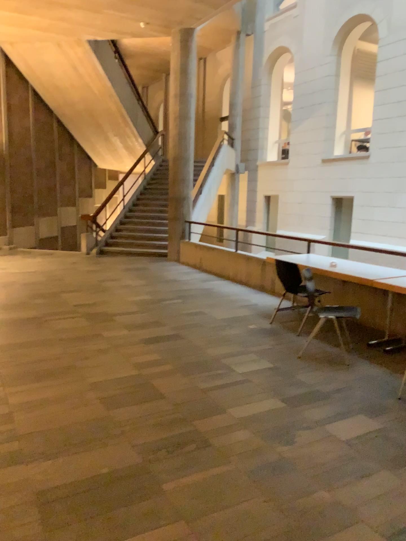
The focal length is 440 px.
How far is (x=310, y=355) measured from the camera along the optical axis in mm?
4328

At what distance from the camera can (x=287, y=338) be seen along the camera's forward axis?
4824 mm

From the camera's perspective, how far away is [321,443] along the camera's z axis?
280 centimetres

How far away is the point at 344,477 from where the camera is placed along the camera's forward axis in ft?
8.11

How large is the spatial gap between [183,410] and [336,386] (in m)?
1.31

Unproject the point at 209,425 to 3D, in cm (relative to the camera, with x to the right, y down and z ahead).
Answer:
(4, 105, 299)

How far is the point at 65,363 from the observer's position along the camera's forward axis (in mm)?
3938

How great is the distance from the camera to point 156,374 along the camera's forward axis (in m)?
3.79

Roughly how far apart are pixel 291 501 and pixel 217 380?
1.49 m

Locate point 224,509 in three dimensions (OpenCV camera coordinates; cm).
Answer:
(10, 119, 220)

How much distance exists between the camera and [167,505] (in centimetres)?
222

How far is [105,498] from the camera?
225 cm

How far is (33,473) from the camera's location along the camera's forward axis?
243 centimetres

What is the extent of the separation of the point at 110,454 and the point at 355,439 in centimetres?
155

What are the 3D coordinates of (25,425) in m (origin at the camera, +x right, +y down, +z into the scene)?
(-1.17, 1.02, 2.92)

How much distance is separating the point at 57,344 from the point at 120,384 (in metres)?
1.15
